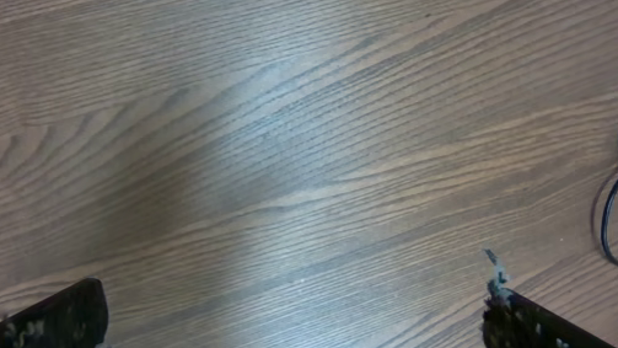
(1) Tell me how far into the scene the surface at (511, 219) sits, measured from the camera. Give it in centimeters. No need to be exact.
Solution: 43 centimeters from the camera.
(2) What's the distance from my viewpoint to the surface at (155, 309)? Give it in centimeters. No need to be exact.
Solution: I'd estimate 36 centimeters.
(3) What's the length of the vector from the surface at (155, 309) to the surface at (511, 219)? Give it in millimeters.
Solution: That's roughly 367 millimeters.
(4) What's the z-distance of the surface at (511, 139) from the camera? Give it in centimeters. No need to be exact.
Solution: About 42 centimeters.
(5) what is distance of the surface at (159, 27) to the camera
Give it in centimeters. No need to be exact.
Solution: Approximately 34 centimeters.
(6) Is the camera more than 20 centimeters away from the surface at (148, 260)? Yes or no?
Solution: yes
